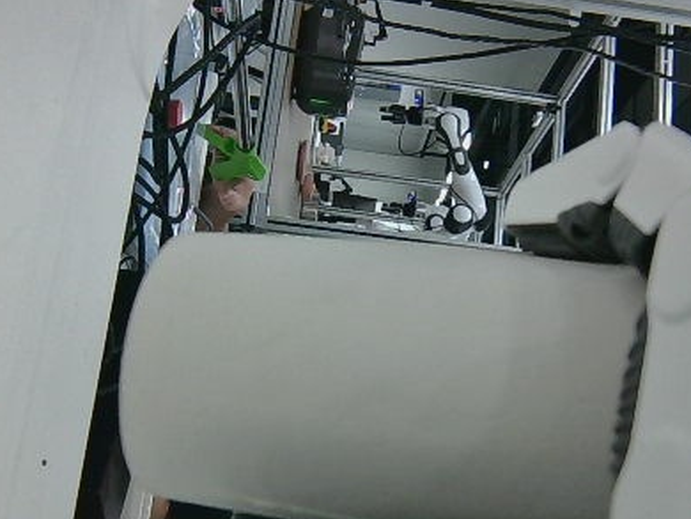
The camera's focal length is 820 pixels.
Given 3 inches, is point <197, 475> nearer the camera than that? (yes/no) No.
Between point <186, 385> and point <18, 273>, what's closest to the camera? The closer one is point <186, 385>.
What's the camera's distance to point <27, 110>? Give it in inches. It's roughly 14.3 inches from the lens.
